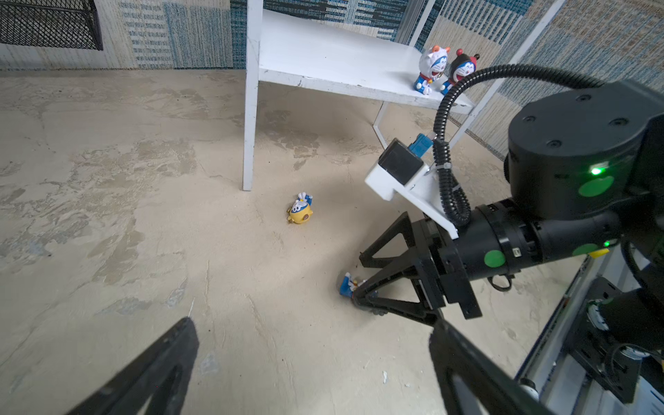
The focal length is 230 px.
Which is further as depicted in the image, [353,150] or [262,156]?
[353,150]

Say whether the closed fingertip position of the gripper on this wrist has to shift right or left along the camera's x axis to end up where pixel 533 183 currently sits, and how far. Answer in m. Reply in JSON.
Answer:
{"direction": "right", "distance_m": 0.145}

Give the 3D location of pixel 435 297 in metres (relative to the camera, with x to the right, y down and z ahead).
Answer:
(0.095, 0.074, 0.190)

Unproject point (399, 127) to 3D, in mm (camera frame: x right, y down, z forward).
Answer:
(201, -170, 575)

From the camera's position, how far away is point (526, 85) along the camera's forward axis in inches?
22.61

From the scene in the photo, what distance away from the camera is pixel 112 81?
42.1cm

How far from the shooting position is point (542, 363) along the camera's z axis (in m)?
0.282

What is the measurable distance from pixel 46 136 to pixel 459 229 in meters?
0.518

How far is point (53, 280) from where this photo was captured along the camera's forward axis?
218mm

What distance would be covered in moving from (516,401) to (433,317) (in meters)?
0.157

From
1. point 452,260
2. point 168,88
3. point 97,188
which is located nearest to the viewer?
point 452,260

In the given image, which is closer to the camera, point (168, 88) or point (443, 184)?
point (443, 184)

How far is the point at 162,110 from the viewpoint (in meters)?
0.402

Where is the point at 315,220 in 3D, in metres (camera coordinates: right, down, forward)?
(-0.005, 0.027, 0.335)

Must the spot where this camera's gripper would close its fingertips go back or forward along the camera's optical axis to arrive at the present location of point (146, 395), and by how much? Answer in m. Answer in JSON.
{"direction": "back", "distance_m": 0.030}

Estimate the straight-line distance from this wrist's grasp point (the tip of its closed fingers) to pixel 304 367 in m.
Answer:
0.162

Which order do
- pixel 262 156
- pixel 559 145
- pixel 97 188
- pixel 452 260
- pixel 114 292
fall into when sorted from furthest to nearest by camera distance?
pixel 262 156, pixel 97 188, pixel 114 292, pixel 452 260, pixel 559 145

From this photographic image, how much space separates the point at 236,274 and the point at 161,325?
7.6 cm

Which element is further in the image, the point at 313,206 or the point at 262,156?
the point at 262,156

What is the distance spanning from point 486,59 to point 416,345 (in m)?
0.716

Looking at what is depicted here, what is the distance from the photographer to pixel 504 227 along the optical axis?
7.47 inches

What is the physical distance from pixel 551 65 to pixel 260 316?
0.770m

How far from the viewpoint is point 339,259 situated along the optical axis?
303 mm

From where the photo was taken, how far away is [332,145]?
457 mm

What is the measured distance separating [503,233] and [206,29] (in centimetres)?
62.9

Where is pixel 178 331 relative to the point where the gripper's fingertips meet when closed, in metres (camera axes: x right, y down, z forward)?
(-0.048, -0.008, -0.013)

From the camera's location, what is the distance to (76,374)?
184 millimetres
